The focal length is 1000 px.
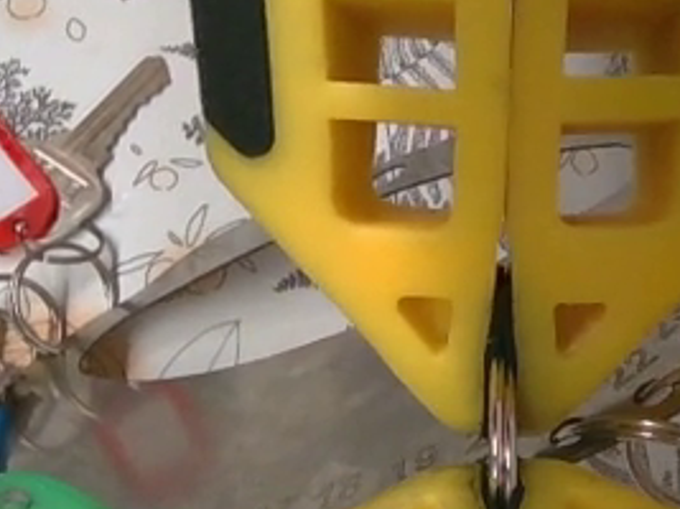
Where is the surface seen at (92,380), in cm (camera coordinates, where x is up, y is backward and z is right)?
(-2.5, -21.7, -5.0)

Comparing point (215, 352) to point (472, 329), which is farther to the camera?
point (215, 352)

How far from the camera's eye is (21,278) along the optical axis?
224mm

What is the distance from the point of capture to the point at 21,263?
0.225 m

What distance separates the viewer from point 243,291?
22.9 centimetres

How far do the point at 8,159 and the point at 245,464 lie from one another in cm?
8.8

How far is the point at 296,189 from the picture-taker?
8.6cm

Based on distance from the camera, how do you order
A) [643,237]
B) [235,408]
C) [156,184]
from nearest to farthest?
[643,237] < [235,408] < [156,184]

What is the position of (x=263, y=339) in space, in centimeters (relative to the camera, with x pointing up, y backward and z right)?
(-1.8, -22.6, -1.6)

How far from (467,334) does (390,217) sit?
13mm

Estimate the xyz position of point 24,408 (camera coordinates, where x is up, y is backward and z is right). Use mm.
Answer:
(-30, -211, -61)

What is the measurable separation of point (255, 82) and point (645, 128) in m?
0.033

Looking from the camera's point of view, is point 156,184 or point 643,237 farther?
point 156,184

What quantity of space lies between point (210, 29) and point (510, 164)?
27 mm

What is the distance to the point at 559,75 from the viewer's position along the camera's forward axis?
3.08 inches

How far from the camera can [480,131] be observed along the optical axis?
0.266ft

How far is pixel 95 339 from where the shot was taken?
0.727 ft

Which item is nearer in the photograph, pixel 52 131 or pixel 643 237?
pixel 643 237

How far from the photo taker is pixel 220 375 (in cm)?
22.1

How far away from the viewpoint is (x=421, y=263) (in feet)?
0.287

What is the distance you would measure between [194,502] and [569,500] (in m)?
0.128

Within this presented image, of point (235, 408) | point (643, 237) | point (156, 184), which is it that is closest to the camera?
point (643, 237)
